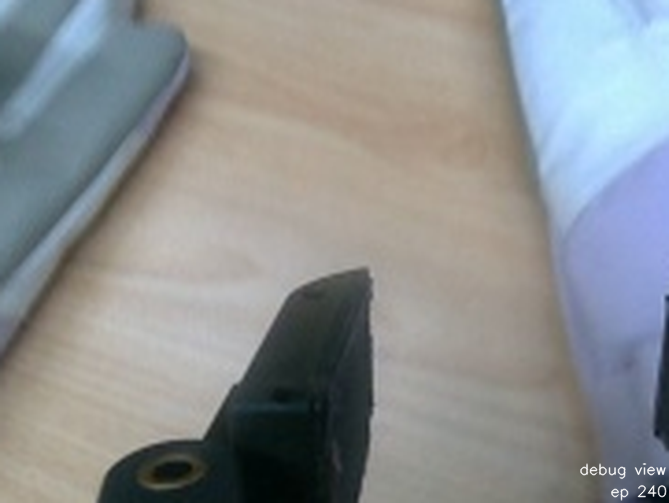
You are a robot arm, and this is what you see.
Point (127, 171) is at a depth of 0.24 meters.
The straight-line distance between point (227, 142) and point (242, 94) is 0.02 meters.
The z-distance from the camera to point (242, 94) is 0.26 meters.
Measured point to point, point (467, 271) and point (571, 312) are 0.04 meters apart.
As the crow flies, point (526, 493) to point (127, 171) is 0.14 meters.
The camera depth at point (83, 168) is 0.22 meters.
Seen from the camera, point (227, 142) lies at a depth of 0.25 meters.
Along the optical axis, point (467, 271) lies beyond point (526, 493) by 0.03 meters.
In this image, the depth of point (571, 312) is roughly 0.18 meters.
